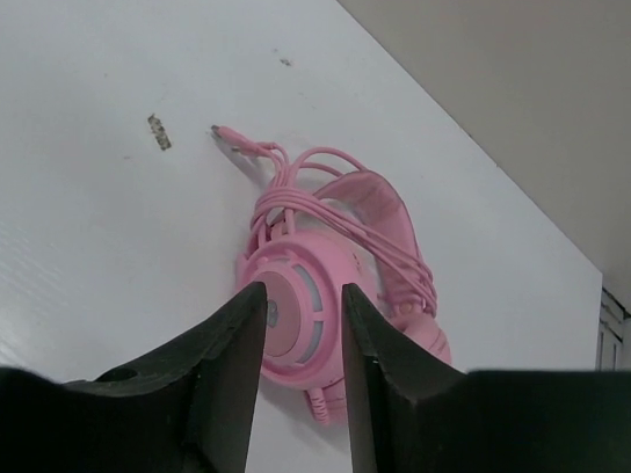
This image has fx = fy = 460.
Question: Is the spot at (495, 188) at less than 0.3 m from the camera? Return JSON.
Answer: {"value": false}

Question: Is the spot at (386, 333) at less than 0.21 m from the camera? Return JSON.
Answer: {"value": true}

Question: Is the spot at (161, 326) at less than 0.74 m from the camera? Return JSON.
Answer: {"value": true}

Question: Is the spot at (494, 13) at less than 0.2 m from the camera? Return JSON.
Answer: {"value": false}

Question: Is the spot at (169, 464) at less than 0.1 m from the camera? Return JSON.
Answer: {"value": true}

